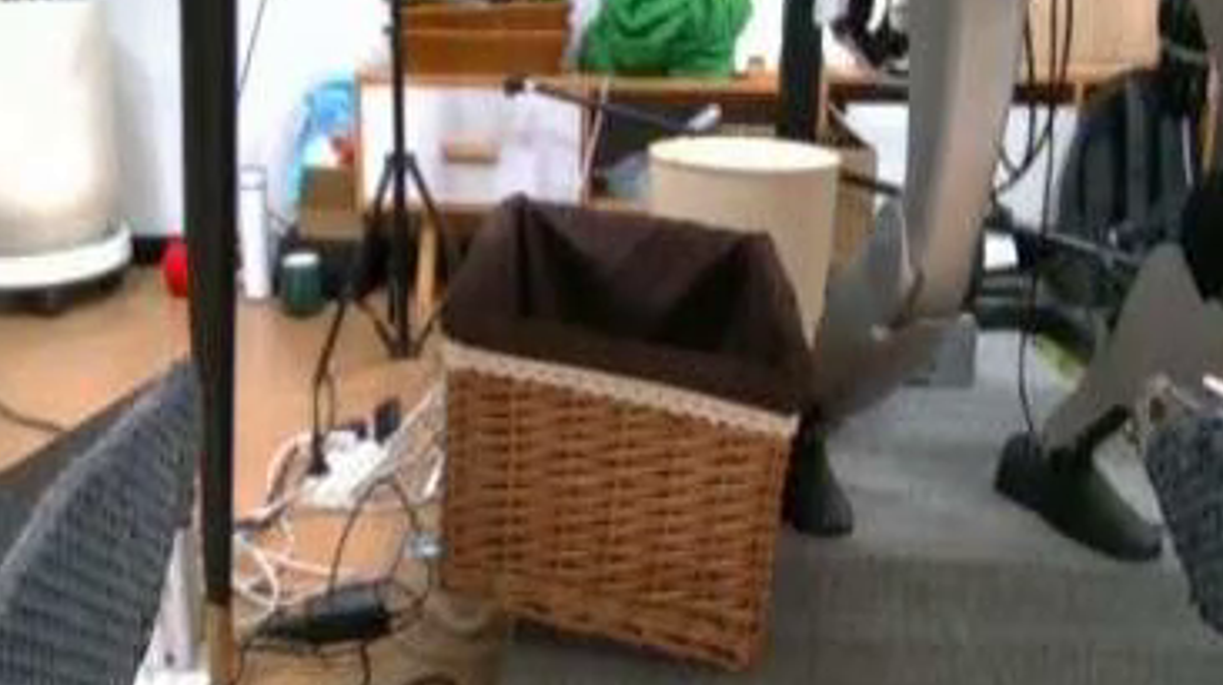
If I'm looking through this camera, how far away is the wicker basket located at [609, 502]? 932 mm.
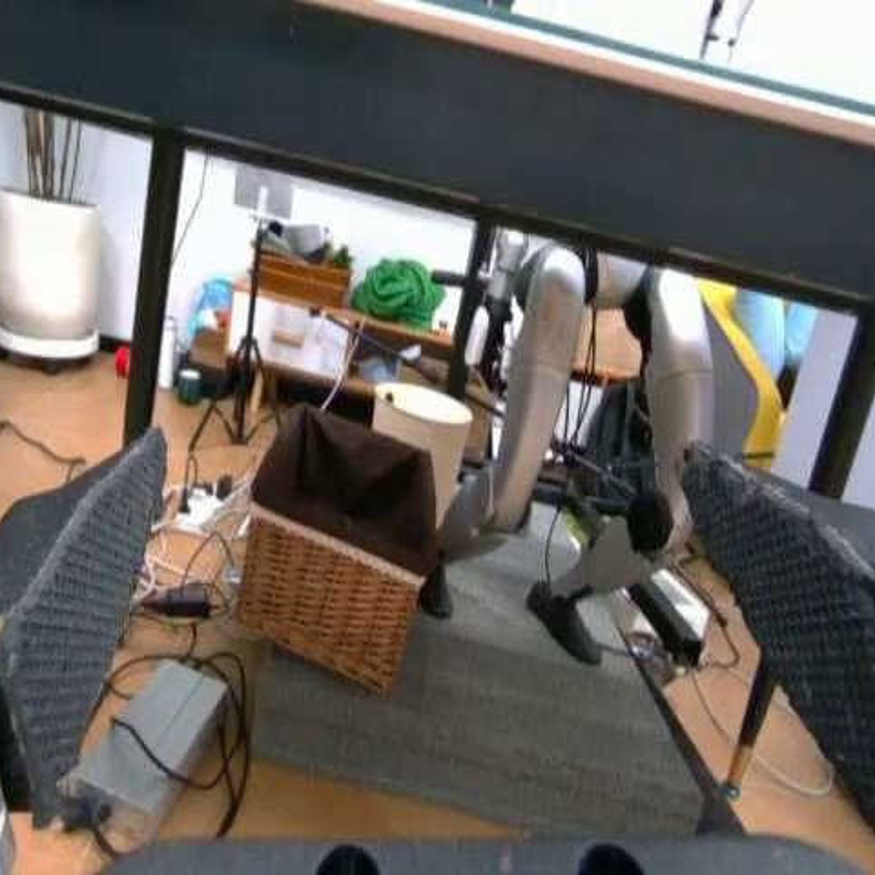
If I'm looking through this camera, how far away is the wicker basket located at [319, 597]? 997 mm.
